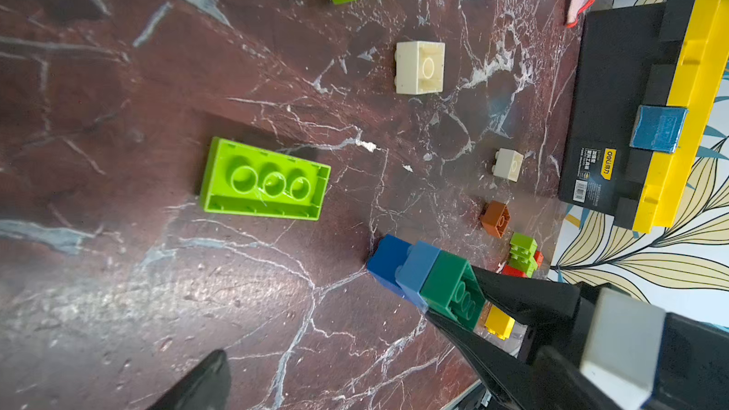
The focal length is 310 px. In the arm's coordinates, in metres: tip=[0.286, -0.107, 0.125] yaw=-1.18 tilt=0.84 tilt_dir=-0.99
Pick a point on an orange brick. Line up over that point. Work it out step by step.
Orange brick: pixel (496, 218)
Where the gripper would land: (230, 241)
Offset right in the picture ≈ 0.291 m
Offset up in the picture ≈ -0.077 m (measured in the arm's xy plane; from this camera angle, the point appears above the landing spot)
Picture right, in the arm's axes = (cos(yaw), sin(yaw)) = (cos(-1.18), sin(-1.18)) = (0.381, -0.925)
Picture up, in the arm's axes = (-sin(yaw), cos(yaw)) = (0.925, 0.381)
Move = offset right × picture right + offset up × picture up = 0.291 × (0.381, -0.925) + (-0.077) × (0.925, 0.381) = (0.040, -0.299) m
Goal = tip + move = (0.286, -0.107) + (0.040, -0.299) = (0.326, -0.406) m
Length of the move = √(0.040² + (-0.299)²) = 0.302 m
Lined up before the move (within 0.02 m)? 0.302 ≥ 0.02, so no
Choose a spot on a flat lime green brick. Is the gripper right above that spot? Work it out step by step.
Flat lime green brick: pixel (265, 186)
Where the gripper would land: (230, 241)
Offset right in the picture ≈ 0.019 m
Offset up in the picture ≈ 0.027 m
Picture right, in the arm's axes = (cos(yaw), sin(yaw)) = (cos(-1.18), sin(-1.18)) = (0.381, -0.925)
Picture up, in the arm's axes = (-sin(yaw), cos(yaw)) = (0.925, 0.381)
Move = offset right × picture right + offset up × picture up = 0.019 × (0.381, -0.925) + 0.027 × (0.925, 0.381) = (0.032, -0.007) m
Goal = tip + move = (0.286, -0.107) + (0.032, -0.007) = (0.318, -0.114) m
Length of the move = √(0.032² + (-0.007)²) = 0.033 m
Lined up (within 0.02 m)? 0.033 ≥ 0.02, so no
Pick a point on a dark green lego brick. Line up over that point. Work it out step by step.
Dark green lego brick: pixel (451, 298)
Where the gripper would land: (230, 241)
Offset right in the picture ≈ 0.095 m
Offset up in the picture ≈ -0.046 m
Picture right, in the arm's axes = (cos(yaw), sin(yaw)) = (cos(-1.18), sin(-1.18)) = (0.381, -0.925)
Picture up, in the arm's axes = (-sin(yaw), cos(yaw)) = (0.925, 0.381)
Move = offset right × picture right + offset up × picture up = 0.095 × (0.381, -0.925) + (-0.046) × (0.925, 0.381) = (-0.006, -0.105) m
Goal = tip + move = (0.286, -0.107) + (-0.006, -0.105) = (0.280, -0.212) m
Length of the move = √((-0.006)² + (-0.105)²) = 0.105 m
Lined up before the move (within 0.02 m)? 0.105 ≥ 0.02, so no
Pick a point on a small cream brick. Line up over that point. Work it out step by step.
Small cream brick: pixel (509, 165)
Where the gripper would land: (230, 241)
Offset right in the picture ≈ 0.310 m
Offset up in the picture ≈ -0.017 m (measured in the arm's xy plane; from this camera angle, the point appears above the landing spot)
Picture right, in the arm's axes = (cos(yaw), sin(yaw)) = (cos(-1.18), sin(-1.18)) = (0.381, -0.925)
Picture up, in the arm's axes = (-sin(yaw), cos(yaw)) = (0.925, 0.381)
Move = offset right × picture right + offset up × picture up = 0.310 × (0.381, -0.925) + (-0.017) × (0.925, 0.381) = (0.102, -0.293) m
Goal = tip + move = (0.286, -0.107) + (0.102, -0.293) = (0.388, -0.400) m
Length of the move = √(0.102² + (-0.293)²) = 0.310 m
Lined up before the move (within 0.02 m)? 0.310 ≥ 0.02, so no
